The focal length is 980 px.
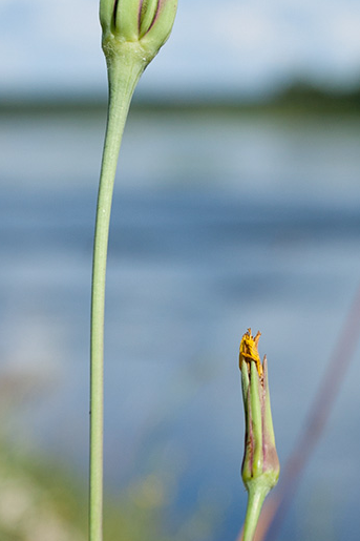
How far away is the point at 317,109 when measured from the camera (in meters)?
35.8

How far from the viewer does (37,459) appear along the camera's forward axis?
389 centimetres

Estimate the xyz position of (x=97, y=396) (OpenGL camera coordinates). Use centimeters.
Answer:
(-2, -3, -22)

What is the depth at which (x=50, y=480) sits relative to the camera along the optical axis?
12.3 ft

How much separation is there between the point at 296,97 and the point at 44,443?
29.1m

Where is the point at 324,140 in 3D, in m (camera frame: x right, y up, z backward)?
(4.57, 4.10, -31.20)

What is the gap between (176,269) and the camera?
1052 cm

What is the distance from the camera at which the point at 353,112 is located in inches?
1416

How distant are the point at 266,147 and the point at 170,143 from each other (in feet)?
15.8

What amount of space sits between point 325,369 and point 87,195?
1354 centimetres

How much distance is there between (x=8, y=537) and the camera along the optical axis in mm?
2230

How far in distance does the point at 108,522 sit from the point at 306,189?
1480 cm

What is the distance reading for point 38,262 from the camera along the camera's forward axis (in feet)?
36.9

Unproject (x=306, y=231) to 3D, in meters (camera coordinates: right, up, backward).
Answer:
(1.61, 0.49, -12.46)

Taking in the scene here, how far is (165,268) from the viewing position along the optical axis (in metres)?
10.6

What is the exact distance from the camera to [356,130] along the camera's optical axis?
111 feet
